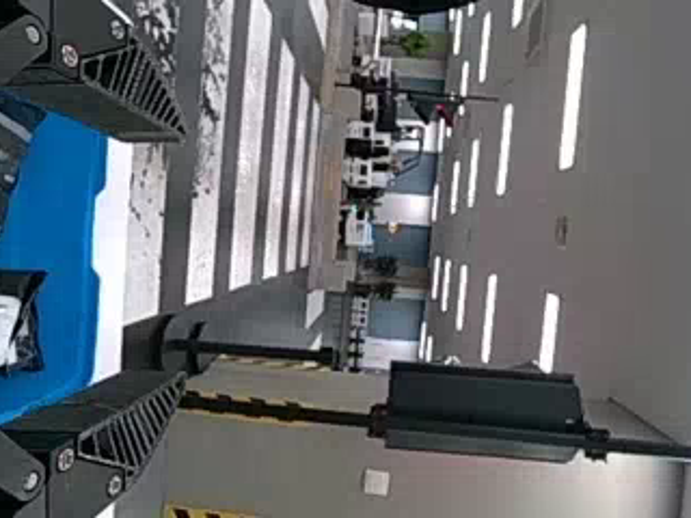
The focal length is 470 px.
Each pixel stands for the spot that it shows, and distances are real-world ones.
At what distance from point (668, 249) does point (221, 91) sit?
9.186 ft

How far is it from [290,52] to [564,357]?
376.9cm

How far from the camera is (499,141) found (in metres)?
7.000

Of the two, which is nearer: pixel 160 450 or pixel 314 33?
pixel 160 450

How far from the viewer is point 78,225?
1.505 feet

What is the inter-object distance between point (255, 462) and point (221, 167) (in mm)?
1798

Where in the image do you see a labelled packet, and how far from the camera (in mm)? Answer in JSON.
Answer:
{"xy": [26, 322], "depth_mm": 431}

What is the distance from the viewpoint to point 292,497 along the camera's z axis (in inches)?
98.37

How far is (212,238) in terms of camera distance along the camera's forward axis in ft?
9.855

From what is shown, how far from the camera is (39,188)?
0.459 meters

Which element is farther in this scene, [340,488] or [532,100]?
[532,100]

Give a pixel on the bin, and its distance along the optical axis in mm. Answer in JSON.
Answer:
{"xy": [70, 216], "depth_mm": 459}

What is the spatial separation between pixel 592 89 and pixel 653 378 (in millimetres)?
2487

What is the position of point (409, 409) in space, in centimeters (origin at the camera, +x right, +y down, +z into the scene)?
(23.5, 55.4, 172.2)

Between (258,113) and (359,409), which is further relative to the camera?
(258,113)

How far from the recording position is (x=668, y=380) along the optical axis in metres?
2.514

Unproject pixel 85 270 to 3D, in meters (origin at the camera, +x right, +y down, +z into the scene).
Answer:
(-0.256, 0.012, 0.460)

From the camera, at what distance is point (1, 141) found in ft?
1.369

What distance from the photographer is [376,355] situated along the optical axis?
12.899 metres
